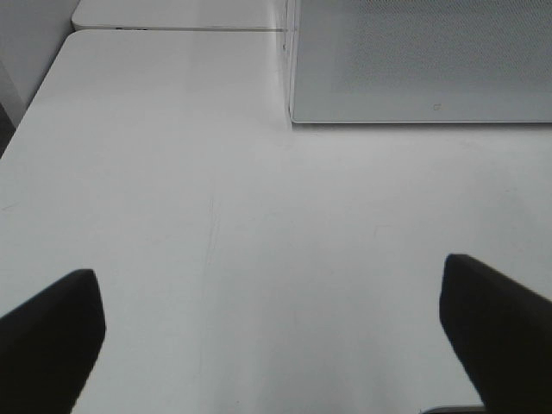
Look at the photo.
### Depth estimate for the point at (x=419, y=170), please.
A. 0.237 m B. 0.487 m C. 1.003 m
B.

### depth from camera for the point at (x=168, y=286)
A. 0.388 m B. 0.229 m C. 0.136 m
A.

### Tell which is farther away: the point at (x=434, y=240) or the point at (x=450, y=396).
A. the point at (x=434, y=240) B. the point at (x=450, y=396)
A.

